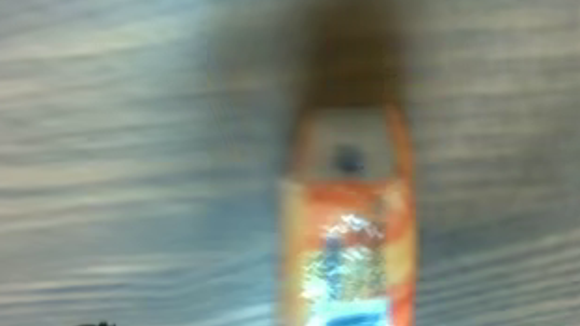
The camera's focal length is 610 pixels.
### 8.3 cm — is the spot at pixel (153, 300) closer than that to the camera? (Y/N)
N

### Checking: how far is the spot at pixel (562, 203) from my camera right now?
about 17.0 cm

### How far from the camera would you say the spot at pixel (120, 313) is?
about 18.9 cm

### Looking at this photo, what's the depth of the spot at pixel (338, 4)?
about 15.2 cm

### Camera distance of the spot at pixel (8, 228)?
about 17.9 cm

